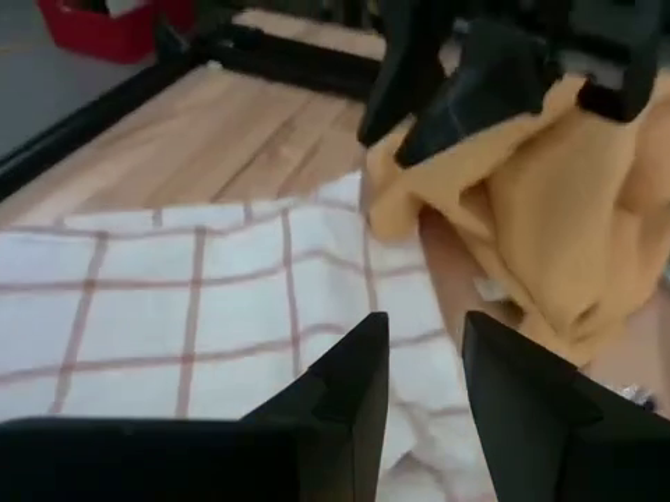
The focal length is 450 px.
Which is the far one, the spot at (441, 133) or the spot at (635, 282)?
Comparing how far the spot at (441, 133) and the spot at (635, 282) are from the camera, the farther is the spot at (635, 282).

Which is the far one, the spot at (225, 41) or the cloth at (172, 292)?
Comparing how far the spot at (225, 41) and the cloth at (172, 292) are from the camera, the farther is the spot at (225, 41).

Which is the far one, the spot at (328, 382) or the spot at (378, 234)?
Comparing how far the spot at (328, 382) and the spot at (378, 234) are from the camera, the farther is the spot at (378, 234).

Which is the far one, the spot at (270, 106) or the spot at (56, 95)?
Comparing how far the spot at (270, 106) and the spot at (56, 95) are from the camera, the farther is the spot at (56, 95).

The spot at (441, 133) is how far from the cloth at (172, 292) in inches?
A straight line from the cloth at (172, 292) to the spot at (441, 133) would be 7.8 in long.

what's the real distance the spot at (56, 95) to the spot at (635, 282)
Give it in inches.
The spot at (56, 95) and the spot at (635, 282) sit about 87.1 in from each other.

